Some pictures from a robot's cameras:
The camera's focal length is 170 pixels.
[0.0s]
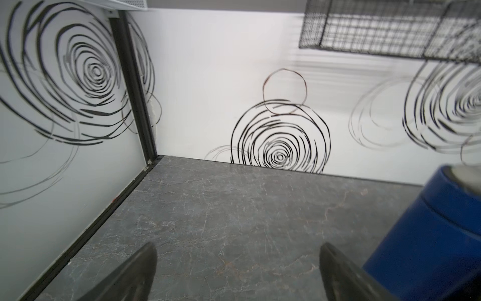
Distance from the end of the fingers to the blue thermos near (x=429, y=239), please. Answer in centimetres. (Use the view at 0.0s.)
It's 19.5 centimetres.

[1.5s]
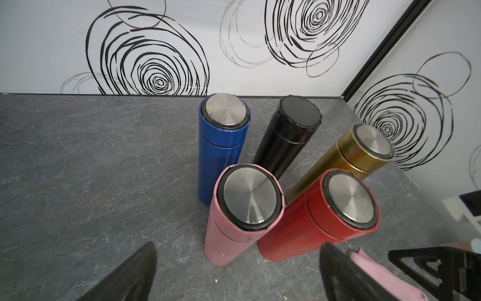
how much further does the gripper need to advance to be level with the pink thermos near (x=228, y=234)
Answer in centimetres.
That'd be 3.9 centimetres.

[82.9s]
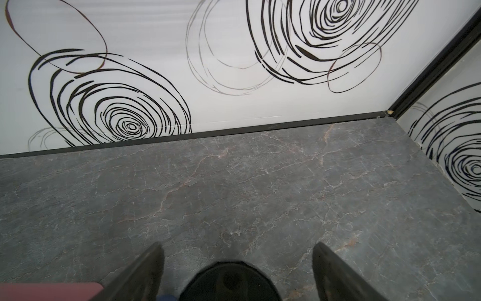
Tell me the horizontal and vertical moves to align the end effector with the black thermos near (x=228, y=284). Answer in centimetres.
That's 0.6 centimetres to the left and 1.4 centimetres down.

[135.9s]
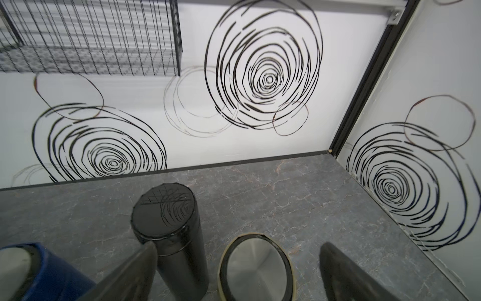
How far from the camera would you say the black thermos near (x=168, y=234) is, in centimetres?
15.3 centimetres or so.

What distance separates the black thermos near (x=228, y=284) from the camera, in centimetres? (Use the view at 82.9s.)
It's roughly 9.3 centimetres from the lens.

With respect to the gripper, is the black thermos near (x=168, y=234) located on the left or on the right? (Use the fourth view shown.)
Left.

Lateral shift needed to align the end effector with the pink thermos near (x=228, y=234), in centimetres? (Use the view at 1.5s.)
For the pink thermos near (x=228, y=234): 0.9 centimetres to the left.

